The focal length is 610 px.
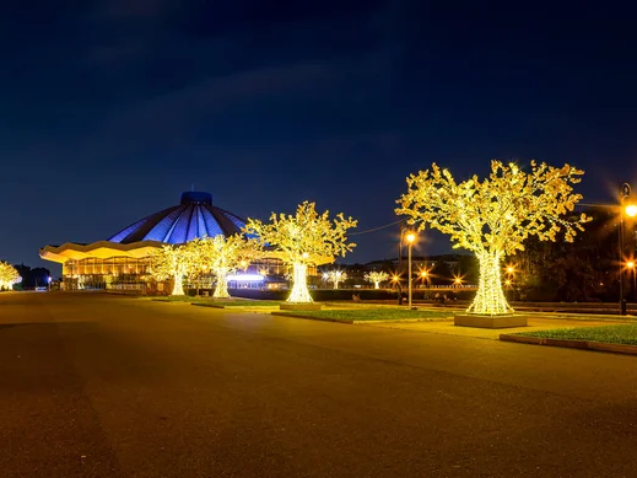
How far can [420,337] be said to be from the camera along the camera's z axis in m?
17.4

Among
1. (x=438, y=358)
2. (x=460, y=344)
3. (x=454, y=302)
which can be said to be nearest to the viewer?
(x=438, y=358)

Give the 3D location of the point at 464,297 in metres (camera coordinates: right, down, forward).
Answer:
(13.83, 5.58, 57.32)

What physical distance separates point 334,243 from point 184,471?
31.5 m

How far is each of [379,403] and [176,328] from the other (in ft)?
47.8

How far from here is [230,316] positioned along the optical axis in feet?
94.4

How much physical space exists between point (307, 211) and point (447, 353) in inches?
932

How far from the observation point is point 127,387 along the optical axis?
9430 millimetres

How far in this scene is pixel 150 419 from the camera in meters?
7.19

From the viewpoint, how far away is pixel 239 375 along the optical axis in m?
10.5

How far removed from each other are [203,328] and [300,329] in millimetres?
3546

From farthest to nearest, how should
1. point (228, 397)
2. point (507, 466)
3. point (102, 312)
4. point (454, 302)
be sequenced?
1. point (454, 302)
2. point (102, 312)
3. point (228, 397)
4. point (507, 466)

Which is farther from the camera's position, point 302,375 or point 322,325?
point 322,325

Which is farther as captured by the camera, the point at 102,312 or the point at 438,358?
the point at 102,312

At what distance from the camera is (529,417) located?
712 centimetres

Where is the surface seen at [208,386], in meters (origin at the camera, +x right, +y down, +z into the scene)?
(-1.70, 2.27, 9.40)

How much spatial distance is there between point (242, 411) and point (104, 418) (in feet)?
5.34

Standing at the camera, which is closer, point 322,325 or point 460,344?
point 460,344

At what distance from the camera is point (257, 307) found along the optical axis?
37.2m

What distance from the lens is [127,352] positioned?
14.2 m

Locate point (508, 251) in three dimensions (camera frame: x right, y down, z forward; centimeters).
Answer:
(711, 46, 2260)

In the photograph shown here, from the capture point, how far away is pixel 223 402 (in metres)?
8.13

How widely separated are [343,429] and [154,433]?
2037 mm
